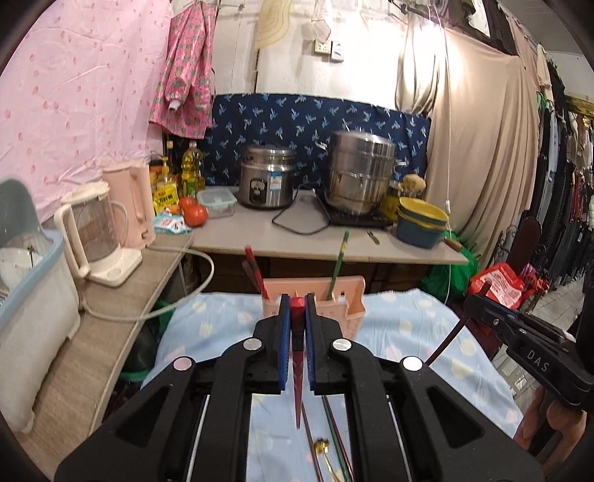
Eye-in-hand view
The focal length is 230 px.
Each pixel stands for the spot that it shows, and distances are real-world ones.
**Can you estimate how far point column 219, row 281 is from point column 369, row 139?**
It's about 0.792 meters.

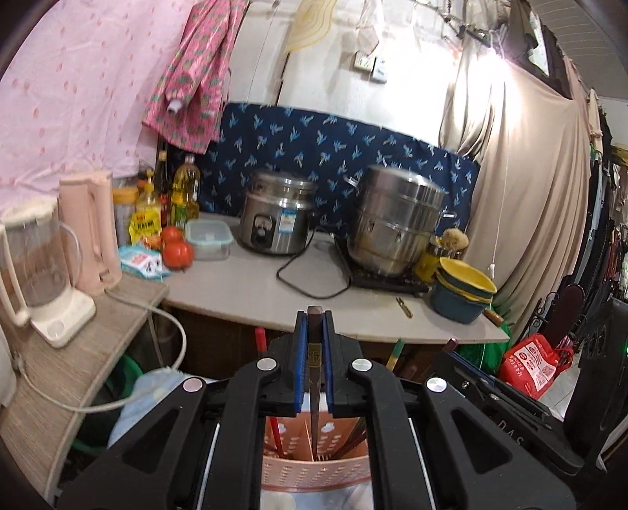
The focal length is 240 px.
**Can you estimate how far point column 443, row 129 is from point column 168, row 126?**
It's about 1.246 meters.

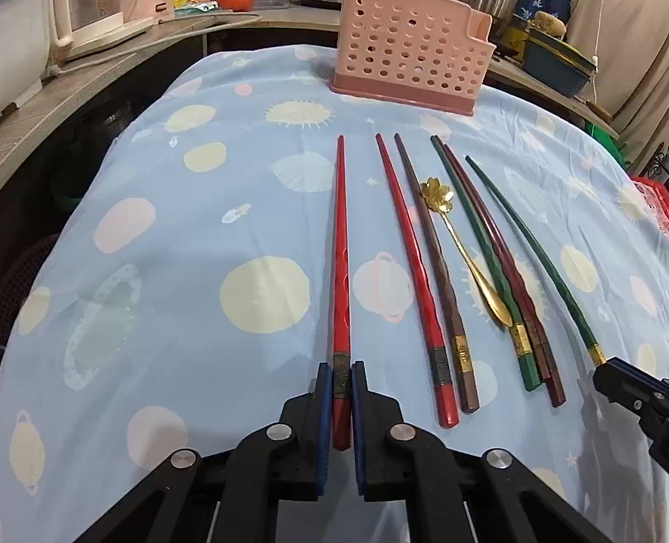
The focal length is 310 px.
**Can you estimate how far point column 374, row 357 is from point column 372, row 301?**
It's about 0.031 meters.

